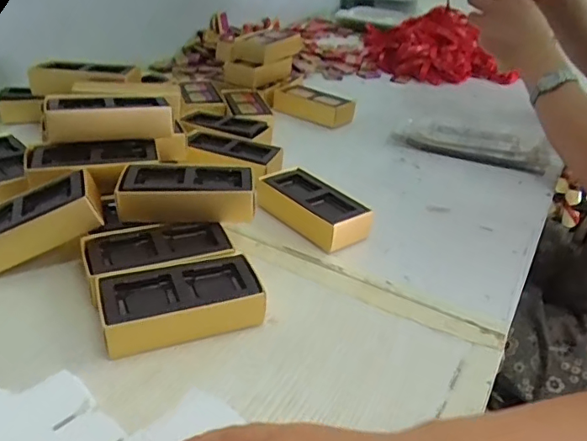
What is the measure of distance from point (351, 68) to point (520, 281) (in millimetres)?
716

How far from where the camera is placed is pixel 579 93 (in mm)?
649

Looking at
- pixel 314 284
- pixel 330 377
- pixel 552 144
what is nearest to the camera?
pixel 330 377

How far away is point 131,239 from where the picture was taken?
0.442 m

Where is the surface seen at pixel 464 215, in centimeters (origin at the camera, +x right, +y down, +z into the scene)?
(18.5, -0.5, 57.5)

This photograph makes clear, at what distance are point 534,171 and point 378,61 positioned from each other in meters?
0.528

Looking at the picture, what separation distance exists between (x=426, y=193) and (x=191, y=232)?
0.292m

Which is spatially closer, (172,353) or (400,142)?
(172,353)

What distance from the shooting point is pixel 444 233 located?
0.554 metres

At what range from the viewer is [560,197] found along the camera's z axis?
4.279 feet

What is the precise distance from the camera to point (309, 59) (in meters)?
1.111

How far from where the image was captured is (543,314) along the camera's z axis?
0.746m

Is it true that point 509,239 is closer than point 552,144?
Yes

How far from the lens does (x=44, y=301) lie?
411 millimetres

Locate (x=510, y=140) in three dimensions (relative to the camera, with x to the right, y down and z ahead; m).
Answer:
(0.303, -0.111, 0.741)

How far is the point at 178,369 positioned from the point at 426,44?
937 mm

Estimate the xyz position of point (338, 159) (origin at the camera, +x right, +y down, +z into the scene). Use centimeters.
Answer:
(5.8, -7.9, 69.0)

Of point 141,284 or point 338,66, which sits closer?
point 141,284

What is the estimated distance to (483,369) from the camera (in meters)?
0.385

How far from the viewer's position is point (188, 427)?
27.7 centimetres

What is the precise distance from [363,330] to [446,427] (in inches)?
6.88

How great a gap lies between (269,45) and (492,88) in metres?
0.494

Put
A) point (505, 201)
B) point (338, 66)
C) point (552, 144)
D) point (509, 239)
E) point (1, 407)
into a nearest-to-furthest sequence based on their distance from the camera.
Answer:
1. point (1, 407)
2. point (509, 239)
3. point (505, 201)
4. point (552, 144)
5. point (338, 66)
